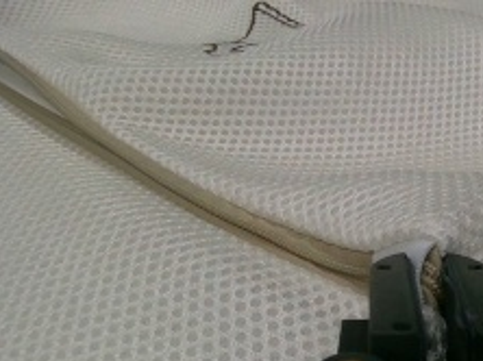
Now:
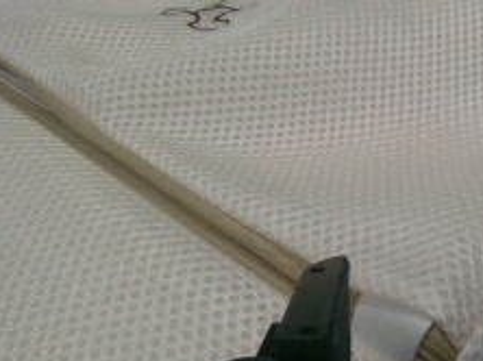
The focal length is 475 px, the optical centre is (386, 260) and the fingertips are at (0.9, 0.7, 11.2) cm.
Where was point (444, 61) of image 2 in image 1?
[456, 88]
